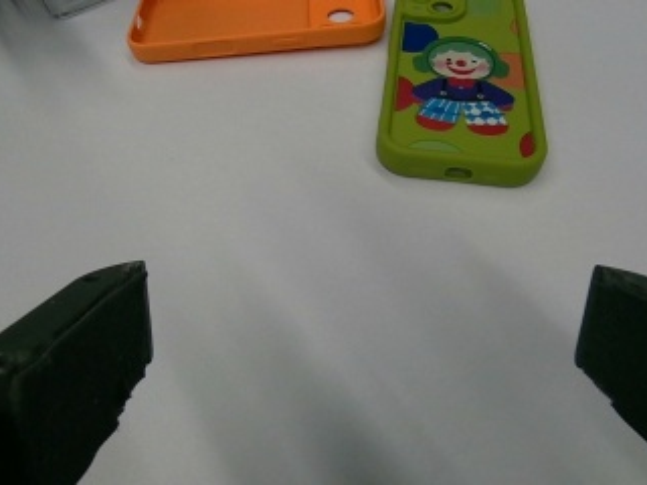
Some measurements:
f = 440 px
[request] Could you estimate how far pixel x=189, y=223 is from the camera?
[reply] The depth is 196 millimeters.
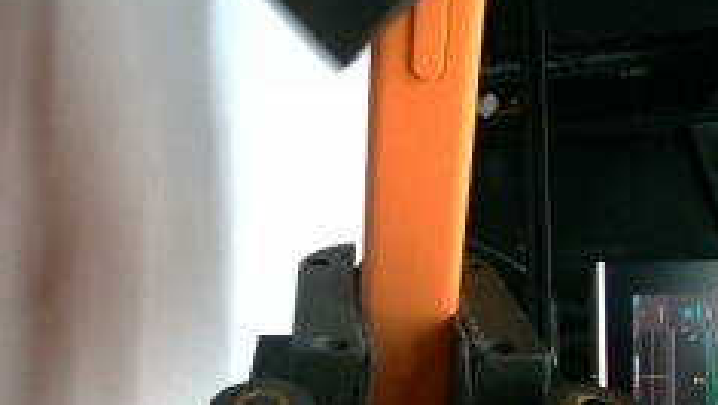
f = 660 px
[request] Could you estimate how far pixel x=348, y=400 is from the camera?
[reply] The depth is 74 millimeters.
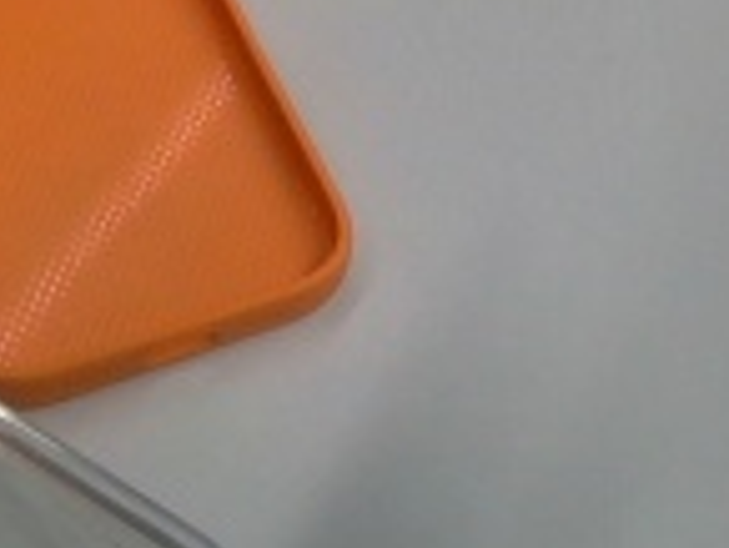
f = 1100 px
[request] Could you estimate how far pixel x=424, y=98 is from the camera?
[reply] The depth is 235 millimeters.
